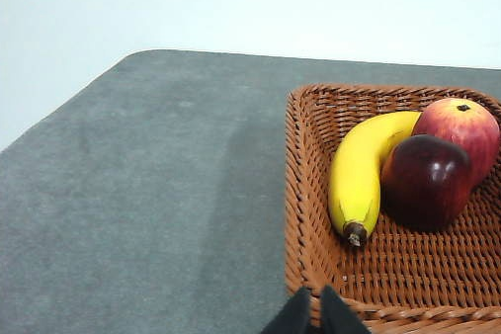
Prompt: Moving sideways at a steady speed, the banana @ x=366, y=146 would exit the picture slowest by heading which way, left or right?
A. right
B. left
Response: B

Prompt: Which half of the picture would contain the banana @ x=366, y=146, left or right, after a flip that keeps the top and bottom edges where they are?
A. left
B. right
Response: A

